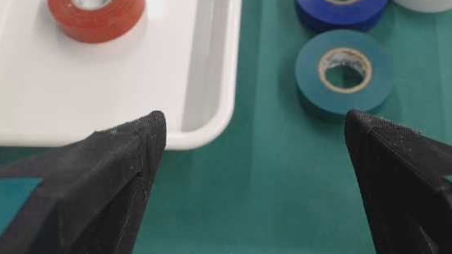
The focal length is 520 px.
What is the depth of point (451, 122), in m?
0.375
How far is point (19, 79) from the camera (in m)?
0.407
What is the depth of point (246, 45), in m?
0.414
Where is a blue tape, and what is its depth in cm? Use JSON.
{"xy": [321, 14], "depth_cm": 40.2}
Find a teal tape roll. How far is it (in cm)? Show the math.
Location: (334, 51)
Edge pixels: (298, 85), (389, 59)
Apparent size = sqrt((389 - 298)^2 + (85 - 59)^2) = 95 px
True size ≈ 7.0 cm
Distance from the camera = focal length * true size / apparent size = 520 * 7.0 / 95 = 38.3 cm
